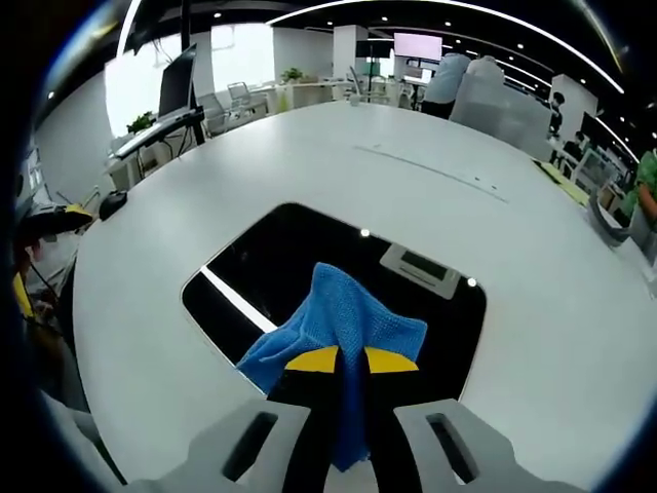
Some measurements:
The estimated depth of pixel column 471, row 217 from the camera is 23.9 centimeters.
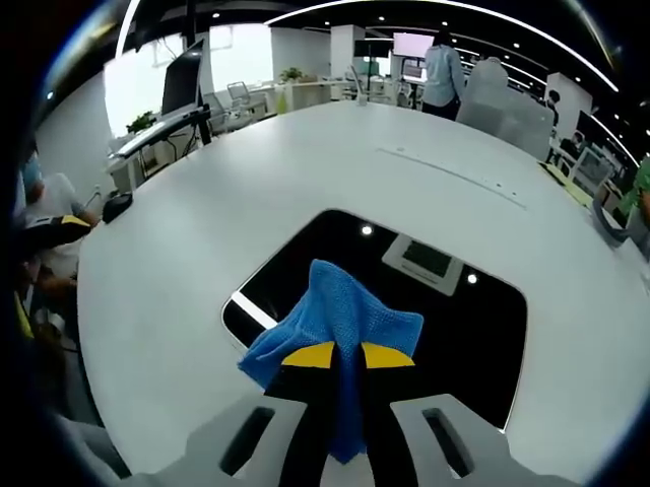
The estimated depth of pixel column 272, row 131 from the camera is 49.6 centimeters.
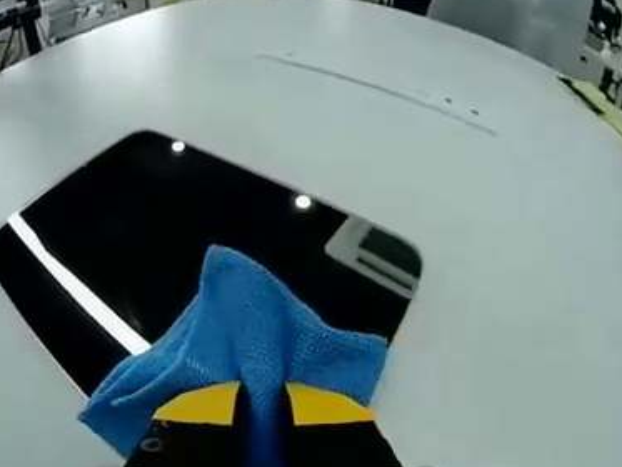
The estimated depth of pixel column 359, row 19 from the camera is 62.9 centimeters.
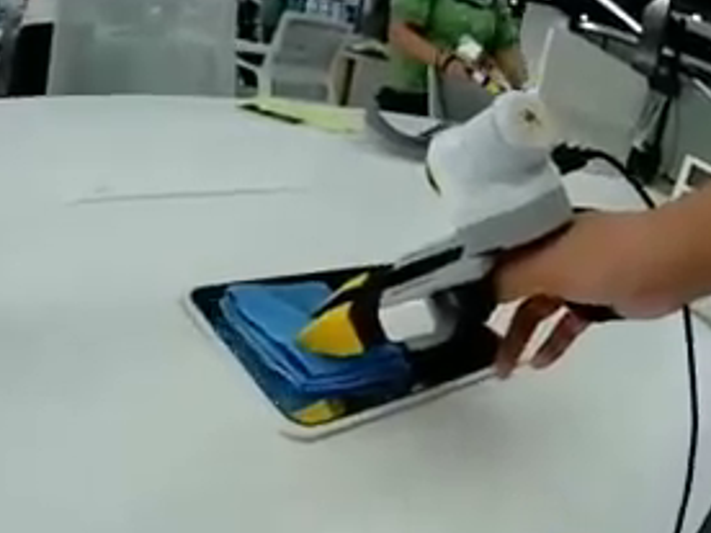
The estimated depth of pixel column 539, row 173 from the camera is 28.4 centimeters.
